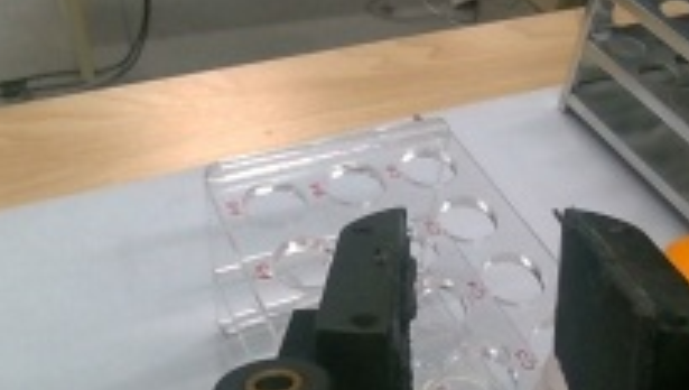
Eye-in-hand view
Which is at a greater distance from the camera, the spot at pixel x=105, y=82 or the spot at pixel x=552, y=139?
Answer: Between the spot at pixel x=105, y=82 and the spot at pixel x=552, y=139, the one lying at greater depth is the spot at pixel x=105, y=82.
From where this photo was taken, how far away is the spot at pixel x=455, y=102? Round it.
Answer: The spot at pixel x=455, y=102 appears at a camera distance of 16 inches.
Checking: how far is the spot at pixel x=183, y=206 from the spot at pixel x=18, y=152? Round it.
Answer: The distance of the spot at pixel x=183, y=206 from the spot at pixel x=18, y=152 is about 4 inches.
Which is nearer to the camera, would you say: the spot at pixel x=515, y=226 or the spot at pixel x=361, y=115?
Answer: Weighing the spot at pixel x=515, y=226 against the spot at pixel x=361, y=115 for camera distance, the nearer is the spot at pixel x=515, y=226.
